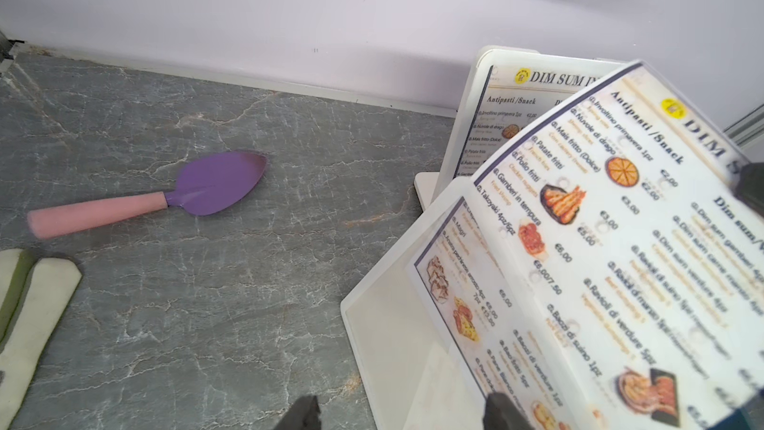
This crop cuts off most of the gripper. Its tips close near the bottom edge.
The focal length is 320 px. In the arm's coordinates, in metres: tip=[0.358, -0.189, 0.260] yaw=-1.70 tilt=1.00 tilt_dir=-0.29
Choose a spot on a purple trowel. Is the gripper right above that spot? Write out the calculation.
Purple trowel: pixel (219, 178)
Where the gripper would land: (333, 421)
Offset right in the image ~ -0.152 m
Offset up in the image ~ 0.233 m
Image right, in the arm's axes = (cos(yaw), sin(yaw)) = (cos(-1.70), sin(-1.70)) = (-0.129, -0.992)
Image up, in the arm's axes = (-sin(yaw), cos(yaw)) = (0.992, -0.129)
Move = offset right * image right + offset up * image up = -0.152 * (-0.129, -0.992) + 0.233 * (0.992, -0.129) = (0.251, 0.121) m
New position = tip + move = (0.358, -0.189) + (0.251, 0.121) = (0.609, -0.068) m
Distance to move = sqrt(0.251**2 + 0.121**2) = 0.279 m
Lined up (within 0.02 m)? 0.279 >= 0.02, so no
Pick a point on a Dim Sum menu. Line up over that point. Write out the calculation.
Dim Sum menu: pixel (681, 303)
Where the gripper would land: (333, 421)
Offset right in the image ~ 0.134 m
Offset up in the image ~ 0.042 m
Image right, in the arm's axes = (cos(yaw), sin(yaw)) = (cos(-1.70), sin(-1.70)) = (-0.129, -0.992)
Image up, in the arm's axes = (-sin(yaw), cos(yaw)) = (0.992, -0.129)
Move = offset right * image right + offset up * image up = 0.134 * (-0.129, -0.992) + 0.042 * (0.992, -0.129) = (0.024, -0.138) m
New position = tip + move = (0.358, -0.189) + (0.024, -0.138) = (0.382, -0.327) m
Distance to move = sqrt(0.024**2 + (-0.138)**2) = 0.140 m
Lined up already (within 0.02 m)? 0.140 >= 0.02, so no
